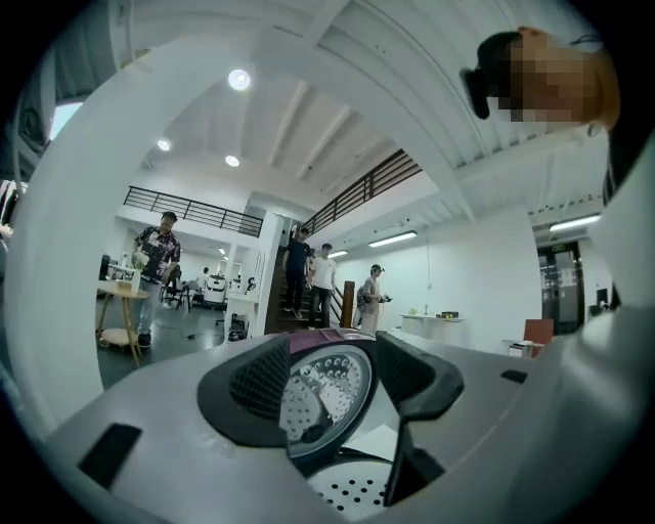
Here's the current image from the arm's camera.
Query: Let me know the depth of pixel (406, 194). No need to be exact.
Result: It's roughly 82 in from the lens.
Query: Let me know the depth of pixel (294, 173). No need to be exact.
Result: It's roughly 263 in from the lens.
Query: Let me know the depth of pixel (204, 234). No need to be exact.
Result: It's roughly 183 in from the lens.
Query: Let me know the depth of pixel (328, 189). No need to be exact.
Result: It's roughly 291 in from the lens.
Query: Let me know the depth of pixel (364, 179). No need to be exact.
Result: It's roughly 130 in from the lens.
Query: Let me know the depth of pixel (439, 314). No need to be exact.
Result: It's roughly 82 in from the lens.
